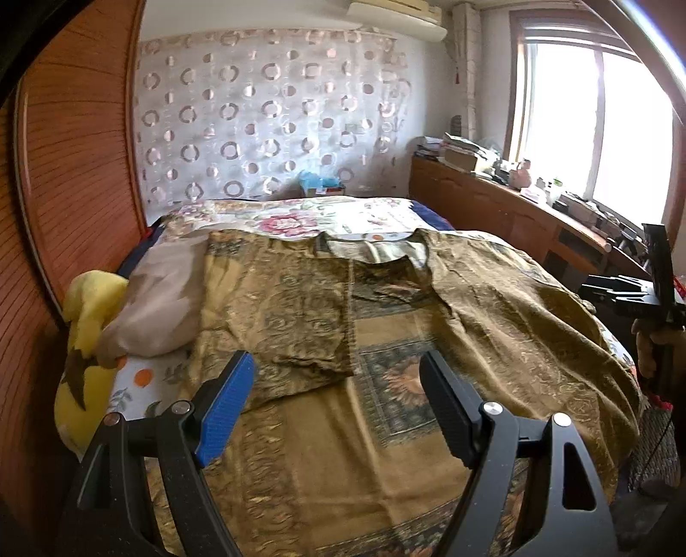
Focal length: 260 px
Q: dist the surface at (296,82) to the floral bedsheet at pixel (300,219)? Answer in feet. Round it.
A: Approx. 4 ft.
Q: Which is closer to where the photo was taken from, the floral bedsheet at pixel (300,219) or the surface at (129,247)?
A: The surface at (129,247).
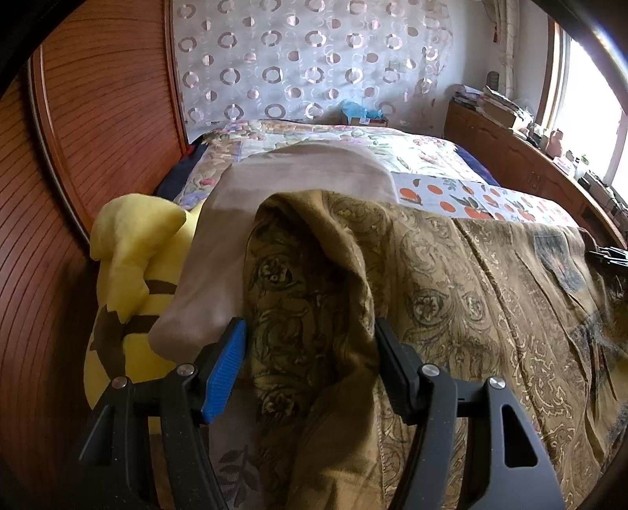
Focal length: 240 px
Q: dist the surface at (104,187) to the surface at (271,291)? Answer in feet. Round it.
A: Approx. 2 ft.
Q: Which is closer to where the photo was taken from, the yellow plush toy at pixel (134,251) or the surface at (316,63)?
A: The yellow plush toy at pixel (134,251).
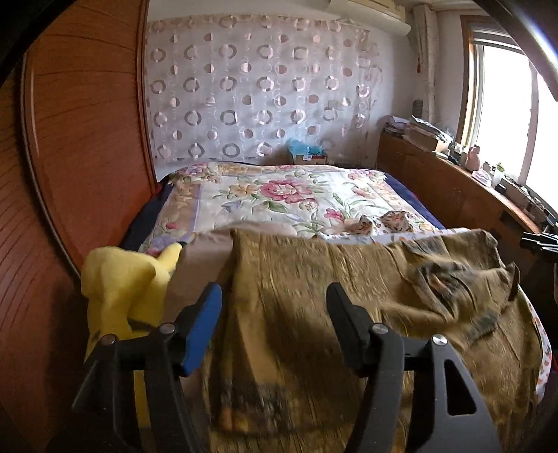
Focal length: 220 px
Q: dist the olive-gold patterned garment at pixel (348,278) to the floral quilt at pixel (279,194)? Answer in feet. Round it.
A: Approx. 3 ft.
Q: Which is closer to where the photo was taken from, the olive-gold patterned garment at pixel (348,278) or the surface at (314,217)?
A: The olive-gold patterned garment at pixel (348,278).
